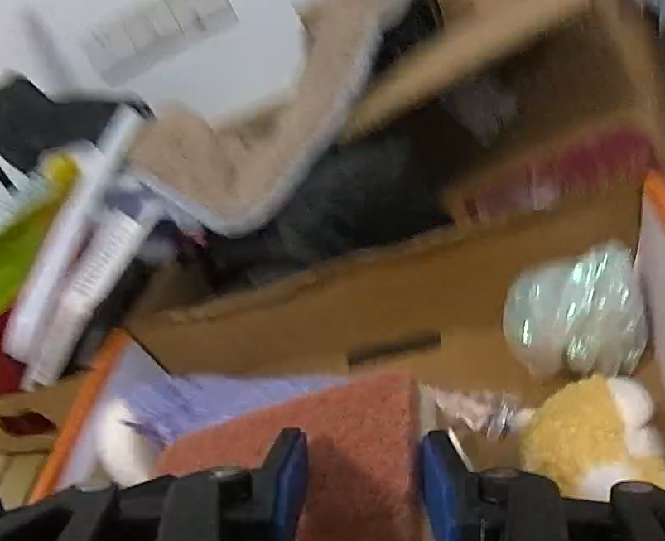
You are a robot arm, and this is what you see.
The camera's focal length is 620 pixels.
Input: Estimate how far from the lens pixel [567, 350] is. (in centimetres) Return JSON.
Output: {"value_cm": 25.4}
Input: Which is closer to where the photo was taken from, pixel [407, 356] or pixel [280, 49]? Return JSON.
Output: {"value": "pixel [407, 356]"}
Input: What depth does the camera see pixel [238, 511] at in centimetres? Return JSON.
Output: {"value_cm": 9.6}
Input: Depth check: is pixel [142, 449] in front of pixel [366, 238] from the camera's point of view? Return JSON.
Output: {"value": true}
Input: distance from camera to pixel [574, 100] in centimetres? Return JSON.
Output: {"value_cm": 40.7}
